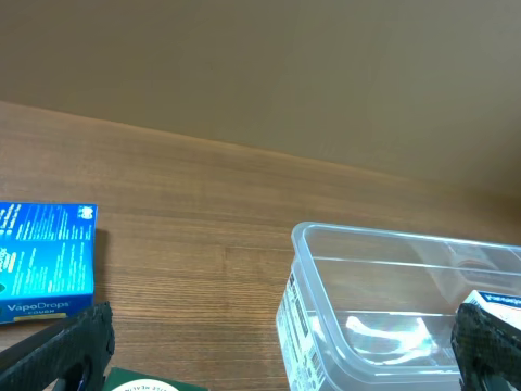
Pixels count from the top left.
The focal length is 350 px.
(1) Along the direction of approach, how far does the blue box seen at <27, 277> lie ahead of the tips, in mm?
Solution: 126 millimeters
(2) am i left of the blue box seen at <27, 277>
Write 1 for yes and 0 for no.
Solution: 0
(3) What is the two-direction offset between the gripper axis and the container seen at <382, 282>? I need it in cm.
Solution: 9.4 centimeters to the right / 15.0 centimeters down
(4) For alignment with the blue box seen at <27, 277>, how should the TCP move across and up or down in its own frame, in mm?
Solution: 182 millimeters to the left / 88 millimeters down
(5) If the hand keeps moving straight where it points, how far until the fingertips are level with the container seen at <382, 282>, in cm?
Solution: 19.4 centimeters
